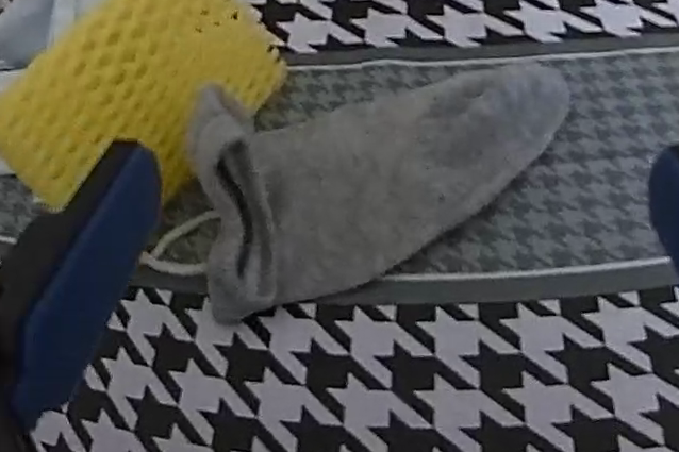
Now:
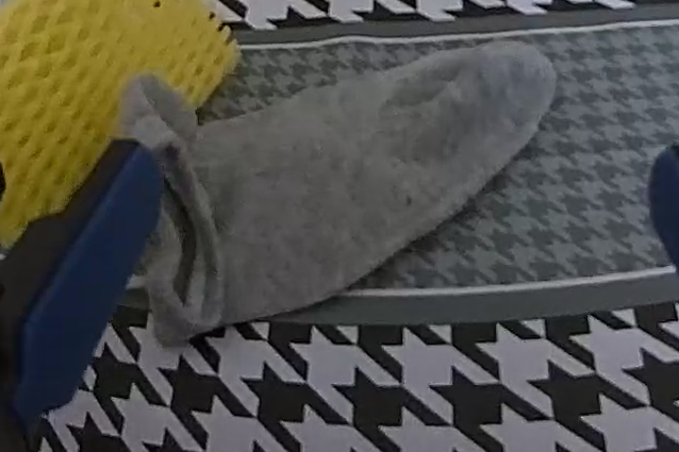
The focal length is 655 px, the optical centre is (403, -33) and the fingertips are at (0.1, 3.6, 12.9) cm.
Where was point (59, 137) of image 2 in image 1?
[130, 137]
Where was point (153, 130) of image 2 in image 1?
[223, 128]
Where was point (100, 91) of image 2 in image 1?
[167, 99]
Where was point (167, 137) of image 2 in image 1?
[237, 135]
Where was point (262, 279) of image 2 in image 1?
[309, 265]
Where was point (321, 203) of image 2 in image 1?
[362, 201]
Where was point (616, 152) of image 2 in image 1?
[623, 160]
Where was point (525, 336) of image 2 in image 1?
[542, 313]
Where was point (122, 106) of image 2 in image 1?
[193, 110]
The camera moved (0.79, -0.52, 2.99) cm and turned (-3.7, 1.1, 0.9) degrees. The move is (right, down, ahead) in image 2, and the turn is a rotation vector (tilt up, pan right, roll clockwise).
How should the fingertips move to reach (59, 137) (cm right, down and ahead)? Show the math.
Match in image 1: (130, 137)
Lens distortion: too large to triangulate
Estimated depth ≈ 16.7 cm
Right of the camera ≈ -10.0 cm
Down from the camera ≈ 5.0 cm
Offset = (right, down, depth) - fingertips = (-10.0, 5.0, 16.7) - (0.1, 3.6, 12.9) = (-10.1, 1.4, 3.8) cm
Between the fingers? no
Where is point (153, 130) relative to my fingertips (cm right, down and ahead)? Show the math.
Match in image 1: (223, 128)
Lens distortion: too large to triangulate
Estimated depth ≈ 14.9 cm
Right of the camera ≈ -6.1 cm
Down from the camera ≈ 4.0 cm
Offset = (right, down, depth) - fingertips = (-6.1, 4.0, 14.9) - (0.1, 3.6, 12.9) = (-6.2, 0.4, 2.0) cm
Between the fingers? no
